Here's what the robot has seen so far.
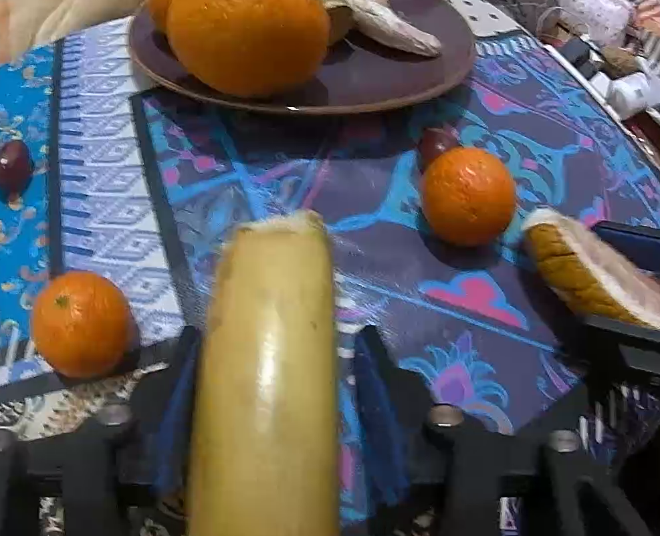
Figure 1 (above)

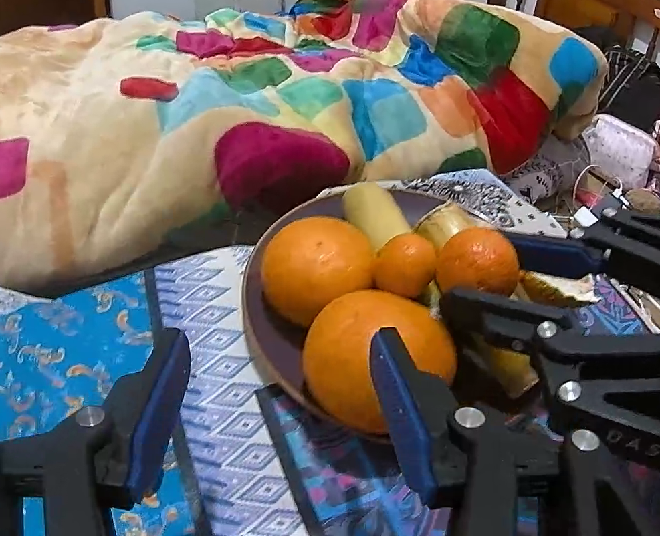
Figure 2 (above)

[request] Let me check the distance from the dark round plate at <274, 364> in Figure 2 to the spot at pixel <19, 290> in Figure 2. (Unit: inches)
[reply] 13.2 inches
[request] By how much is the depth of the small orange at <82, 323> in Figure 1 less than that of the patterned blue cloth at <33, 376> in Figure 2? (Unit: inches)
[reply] 3.2 inches
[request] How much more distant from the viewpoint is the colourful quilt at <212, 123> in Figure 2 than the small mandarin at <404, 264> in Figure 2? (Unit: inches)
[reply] 7.9 inches
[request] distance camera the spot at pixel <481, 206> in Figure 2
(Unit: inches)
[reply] 12.7 inches
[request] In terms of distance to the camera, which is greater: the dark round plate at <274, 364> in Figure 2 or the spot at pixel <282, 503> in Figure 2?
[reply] The dark round plate at <274, 364> in Figure 2
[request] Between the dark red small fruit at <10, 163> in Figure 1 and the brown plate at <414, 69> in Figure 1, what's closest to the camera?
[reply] The dark red small fruit
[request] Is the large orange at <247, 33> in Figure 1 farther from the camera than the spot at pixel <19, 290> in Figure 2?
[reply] No
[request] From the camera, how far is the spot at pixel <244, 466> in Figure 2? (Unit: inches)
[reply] 6.9 inches
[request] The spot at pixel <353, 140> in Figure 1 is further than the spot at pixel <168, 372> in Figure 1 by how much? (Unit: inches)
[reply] 3.2 inches
